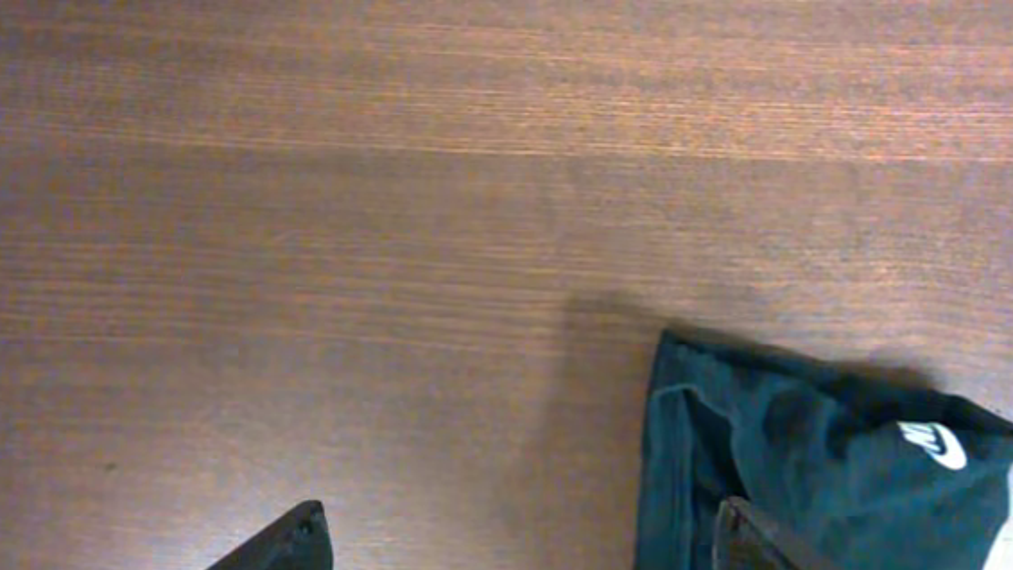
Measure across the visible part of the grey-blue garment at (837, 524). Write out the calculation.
Real span ≈ 16.8 cm
Edges: (641, 485), (986, 555)
Apparent span = sqrt((986 - 641)^2 + (555 - 485)^2) = 352 px
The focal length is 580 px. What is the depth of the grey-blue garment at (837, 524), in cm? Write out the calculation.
Distance from the camera = focal length * real span / apparent span = 580 * 16.8 / 352 = 27.7 cm
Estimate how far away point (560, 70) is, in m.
0.301
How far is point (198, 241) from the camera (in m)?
0.310
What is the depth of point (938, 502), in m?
0.274
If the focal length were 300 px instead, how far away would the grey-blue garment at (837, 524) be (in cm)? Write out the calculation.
Distance from the camera = focal length * real span / apparent span = 300 * 16.8 / 352 = 14.3 cm
